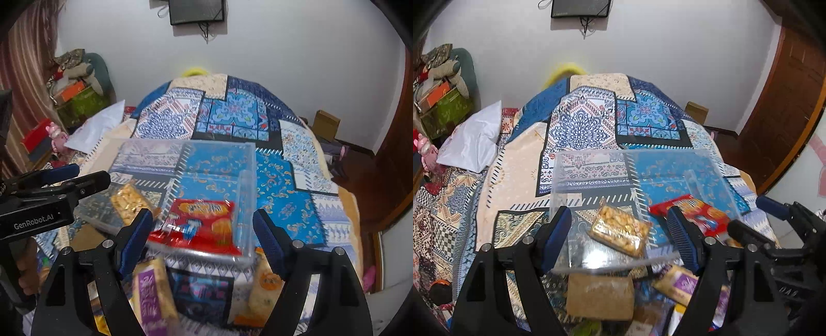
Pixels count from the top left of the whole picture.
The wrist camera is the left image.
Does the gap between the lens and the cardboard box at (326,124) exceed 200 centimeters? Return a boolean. False
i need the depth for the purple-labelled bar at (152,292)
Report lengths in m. 0.124 meters
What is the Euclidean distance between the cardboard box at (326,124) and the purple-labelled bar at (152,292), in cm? 129.0 centimeters
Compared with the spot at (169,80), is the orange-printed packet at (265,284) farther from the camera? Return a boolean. False
